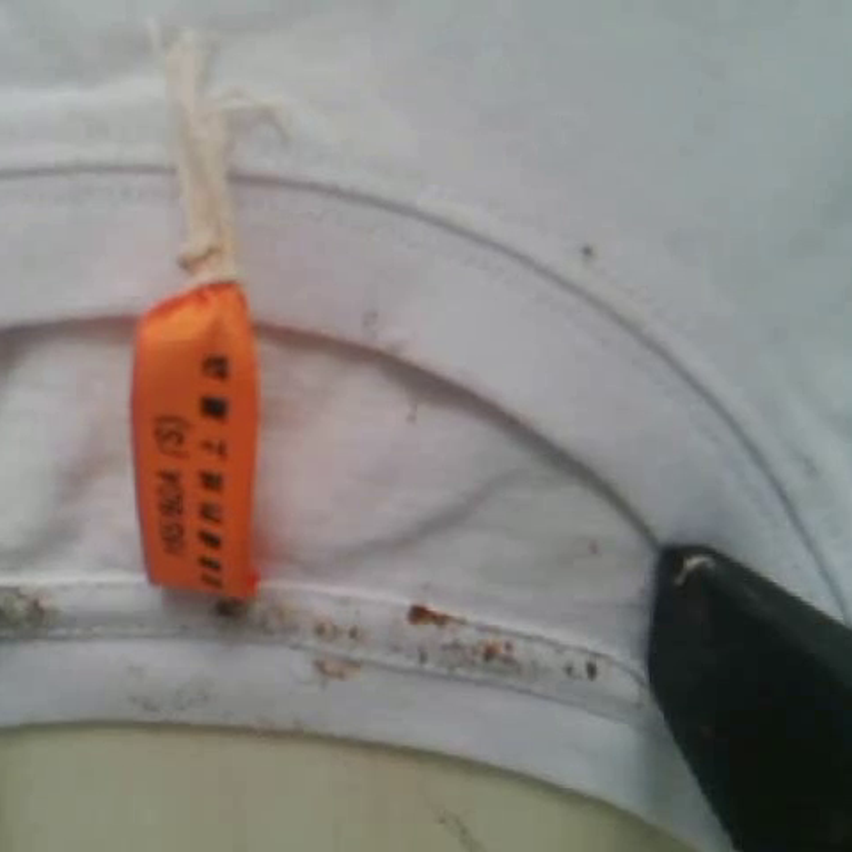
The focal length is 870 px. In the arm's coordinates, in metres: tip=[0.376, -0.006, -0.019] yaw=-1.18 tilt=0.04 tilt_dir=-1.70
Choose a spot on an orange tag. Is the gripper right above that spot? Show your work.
Orange tag: at (203, 442)
Spot straight below the gripper: (310, 586)
Gap right in the image ~ -0.014 m
Gap up in the image ~ 0.027 m
Image right, in the arm's axes = (cos(yaw), sin(yaw)) = (cos(-1.18), sin(-1.18)) = (0.381, -0.925)
Image up, in the arm's axes = (-sin(yaw), cos(yaw)) = (0.925, 0.381)
Move = gap right * image right + gap up * image up = -0.014 * (0.381, -0.925) + 0.027 * (0.925, 0.381) = (0.020, 0.023) m
Target = tip + move = (0.376, -0.006) + (0.020, 0.023) = (0.396, 0.017) m
Distance to move = sqrt(0.020**2 + 0.023**2) = 0.030 m
Lined up (within 0.02 m)? 0.030 >= 0.02, so no
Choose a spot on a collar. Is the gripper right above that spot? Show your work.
Collar: at (481, 284)
Spot straight below the gripper: (310, 586)
Gap right in the image ~ 0.023 m
Gap up in the image ~ 0.045 m
Image right, in the arm's axes = (cos(yaw), sin(yaw)) = (cos(-1.18), sin(-1.18)) = (0.381, -0.925)
Image up, in the arm's axes = (-sin(yaw), cos(yaw)) = (0.925, 0.381)
Move = gap right * image right + gap up * image up = 0.023 * (0.381, -0.925) + 0.045 * (0.925, 0.381) = (0.050, -0.004) m
Target = tip + move = (0.376, -0.006) + (0.050, -0.004) = (0.426, -0.010) m
Distance to move = sqrt(0.050**2 + (-0.004)**2) = 0.050 m
Lined up (within 0.02 m)? 0.050 >= 0.02, so no
